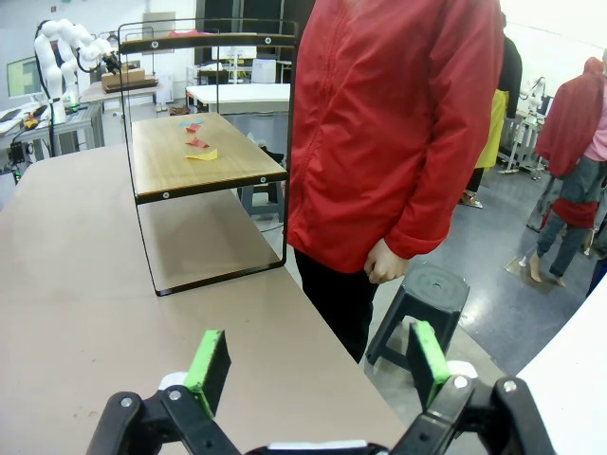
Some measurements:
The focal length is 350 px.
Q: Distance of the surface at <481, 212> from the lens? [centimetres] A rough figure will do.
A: 254 cm
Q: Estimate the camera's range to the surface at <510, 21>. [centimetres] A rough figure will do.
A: 306 cm
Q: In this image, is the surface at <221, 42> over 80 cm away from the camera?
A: No
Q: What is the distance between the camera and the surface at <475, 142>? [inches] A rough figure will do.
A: 18 in
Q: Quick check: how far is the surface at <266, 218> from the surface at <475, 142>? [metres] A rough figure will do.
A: 1.63 m
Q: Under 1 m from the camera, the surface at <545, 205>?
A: No
